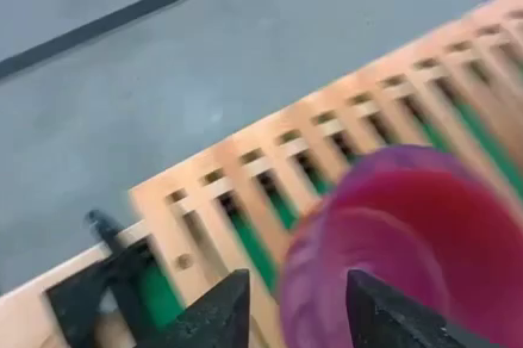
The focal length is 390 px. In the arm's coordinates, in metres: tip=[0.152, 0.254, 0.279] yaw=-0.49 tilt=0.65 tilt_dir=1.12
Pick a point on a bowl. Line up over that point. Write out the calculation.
Bowl: at (481, 256)
Going straight down, the gripper lands at: (289, 312)
Error right in the picture ≈ 0.092 m
Error up in the picture ≈ 0.022 m
Picture right, in the arm's axes = (cos(yaw), sin(yaw)) = (cos(-0.49), sin(-0.49)) = (0.882, -0.471)
Picture up, in the arm's axes = (-sin(yaw), cos(yaw)) = (0.471, 0.882)
Move = error right × picture right + error up × picture up = 0.092 × (0.882, -0.471) + 0.022 × (0.471, 0.882) = (0.092, -0.024) m
Target = tip + move = (0.152, 0.254) + (0.092, -0.024) = (0.244, 0.230) m
Distance to move = √(0.092² + (-0.024)²) = 0.095 m
Lined up already (within 0.02 m)? 0.095 ≥ 0.02, so no
